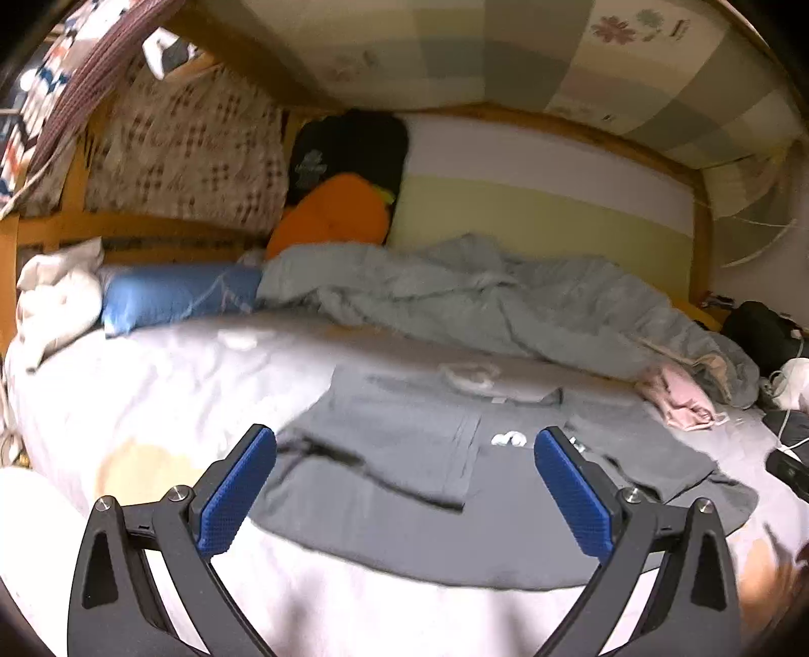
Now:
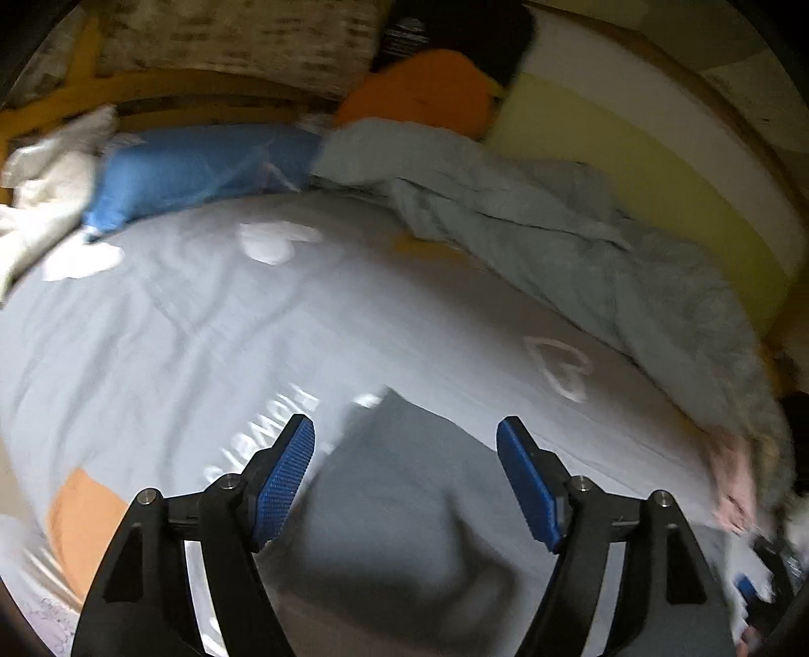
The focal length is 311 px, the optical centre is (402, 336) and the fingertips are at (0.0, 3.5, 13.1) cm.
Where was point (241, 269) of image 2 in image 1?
[226, 351]
